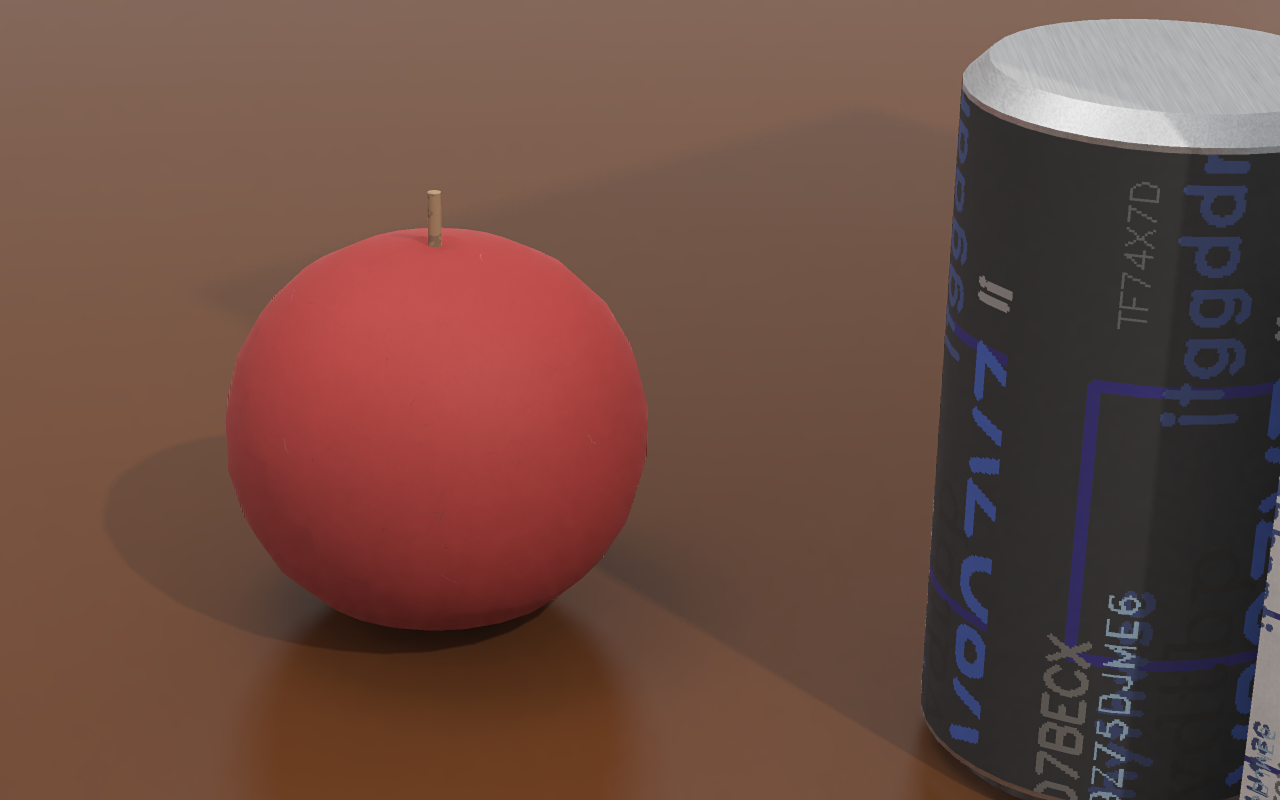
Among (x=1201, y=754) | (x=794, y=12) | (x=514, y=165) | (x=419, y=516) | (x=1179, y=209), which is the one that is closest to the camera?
(x=1179, y=209)

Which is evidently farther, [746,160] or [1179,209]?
[746,160]

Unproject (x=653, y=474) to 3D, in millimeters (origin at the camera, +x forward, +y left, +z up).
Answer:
(549, -3, -16)

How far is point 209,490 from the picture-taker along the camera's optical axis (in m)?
0.537

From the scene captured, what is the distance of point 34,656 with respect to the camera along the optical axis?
0.468 metres

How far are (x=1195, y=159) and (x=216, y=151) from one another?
1.458 feet

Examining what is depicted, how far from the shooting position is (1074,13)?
0.941 meters

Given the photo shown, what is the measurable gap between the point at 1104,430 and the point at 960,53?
0.510 m

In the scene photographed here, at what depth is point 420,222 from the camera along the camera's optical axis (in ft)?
2.311

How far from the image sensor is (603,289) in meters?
0.656

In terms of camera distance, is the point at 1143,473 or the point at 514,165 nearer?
the point at 1143,473

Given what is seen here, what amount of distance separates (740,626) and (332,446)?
0.300 ft

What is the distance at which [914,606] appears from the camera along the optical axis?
0.493 m

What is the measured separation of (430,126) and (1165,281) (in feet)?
1.444

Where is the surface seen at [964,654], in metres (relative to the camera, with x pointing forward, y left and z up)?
(0.424, -0.054, -0.043)

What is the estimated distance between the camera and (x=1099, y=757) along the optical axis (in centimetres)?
41.3

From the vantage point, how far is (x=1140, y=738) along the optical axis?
1.348 feet
